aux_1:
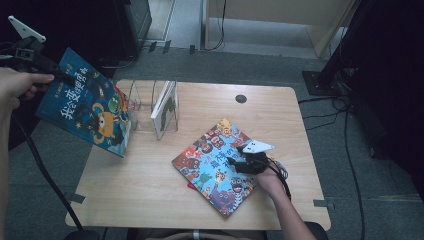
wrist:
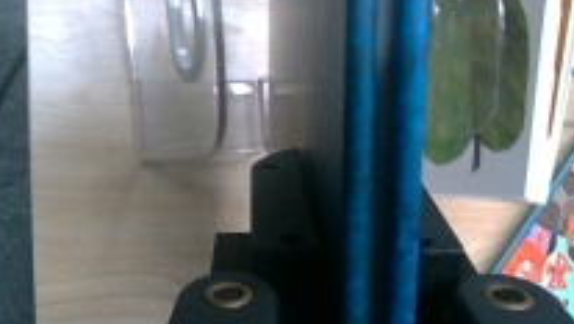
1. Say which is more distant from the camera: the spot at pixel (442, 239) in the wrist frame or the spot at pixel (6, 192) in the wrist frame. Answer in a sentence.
I'd go with the spot at pixel (6, 192) in the wrist frame.
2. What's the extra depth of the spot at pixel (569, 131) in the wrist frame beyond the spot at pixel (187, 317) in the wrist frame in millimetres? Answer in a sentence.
The gap is 439 mm.
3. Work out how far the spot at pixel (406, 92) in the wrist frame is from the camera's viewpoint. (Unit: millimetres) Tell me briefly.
Around 69 mm.
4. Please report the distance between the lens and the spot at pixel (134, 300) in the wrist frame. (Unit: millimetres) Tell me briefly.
Roughly 354 mm.
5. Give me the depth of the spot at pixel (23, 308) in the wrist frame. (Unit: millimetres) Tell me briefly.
About 912 mm.
